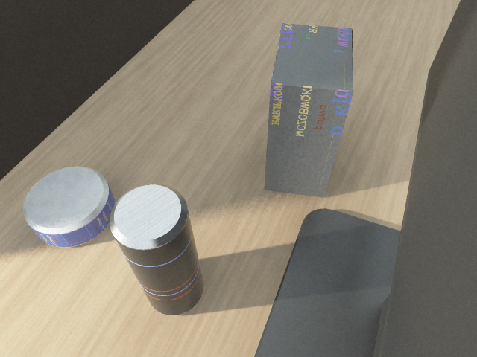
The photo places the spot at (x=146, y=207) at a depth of 0.261 m.
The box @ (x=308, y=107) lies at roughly 0.330 m from the camera.
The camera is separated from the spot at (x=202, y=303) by 0.355 m.
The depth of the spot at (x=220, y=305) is 0.354 m.
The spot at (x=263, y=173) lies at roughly 0.449 m from the camera.
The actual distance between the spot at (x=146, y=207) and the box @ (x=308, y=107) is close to 0.162 m.
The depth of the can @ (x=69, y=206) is 0.383 m.
